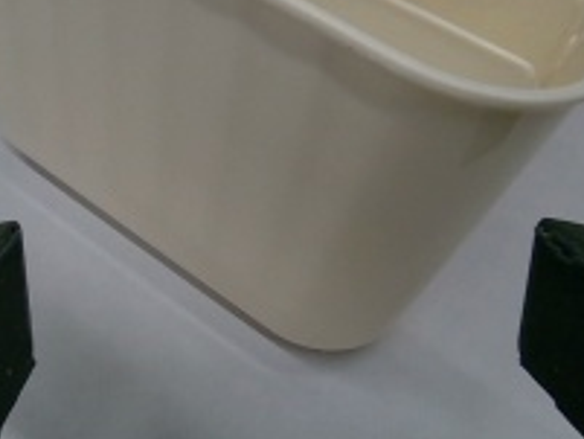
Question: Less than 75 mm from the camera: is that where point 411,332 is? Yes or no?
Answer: No

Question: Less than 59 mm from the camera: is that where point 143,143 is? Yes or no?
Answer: No

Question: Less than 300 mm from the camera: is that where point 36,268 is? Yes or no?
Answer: Yes

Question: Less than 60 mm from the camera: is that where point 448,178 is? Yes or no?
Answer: No

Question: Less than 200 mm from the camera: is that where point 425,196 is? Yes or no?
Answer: Yes

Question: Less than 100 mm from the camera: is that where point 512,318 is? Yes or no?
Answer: No

